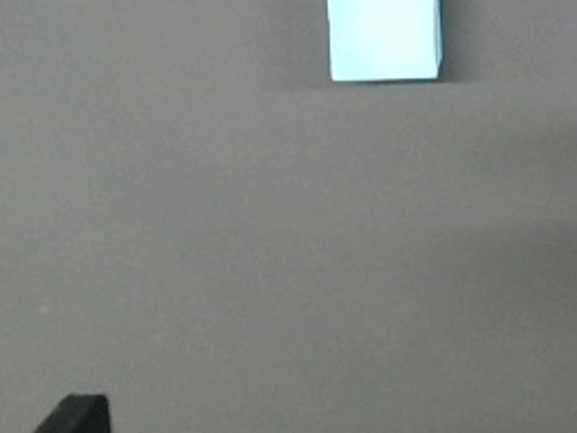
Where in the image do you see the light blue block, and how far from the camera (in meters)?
(387,21), 0.481 meters

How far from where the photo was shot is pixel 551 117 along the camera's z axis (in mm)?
530

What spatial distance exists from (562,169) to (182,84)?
0.820 ft

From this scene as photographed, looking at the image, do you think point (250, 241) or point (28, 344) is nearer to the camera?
point (250, 241)

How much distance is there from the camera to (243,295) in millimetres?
615

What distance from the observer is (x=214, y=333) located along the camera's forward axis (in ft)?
2.065

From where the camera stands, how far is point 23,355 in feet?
2.182

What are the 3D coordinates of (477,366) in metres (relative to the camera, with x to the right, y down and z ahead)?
(0.130, 0.103, 0.599)

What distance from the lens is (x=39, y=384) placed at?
67.1 centimetres

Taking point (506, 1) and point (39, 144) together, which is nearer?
point (506, 1)

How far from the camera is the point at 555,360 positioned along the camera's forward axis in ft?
1.924

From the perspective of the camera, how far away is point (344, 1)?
0.481m

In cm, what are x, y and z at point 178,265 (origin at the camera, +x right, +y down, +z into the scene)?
(-7.2, 3.2, 61.7)

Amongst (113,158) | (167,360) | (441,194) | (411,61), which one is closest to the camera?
(411,61)

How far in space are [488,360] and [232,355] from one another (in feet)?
0.583

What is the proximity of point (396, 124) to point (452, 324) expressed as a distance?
0.473 feet

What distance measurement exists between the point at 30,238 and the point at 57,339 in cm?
7.6

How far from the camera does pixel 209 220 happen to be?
60.0cm
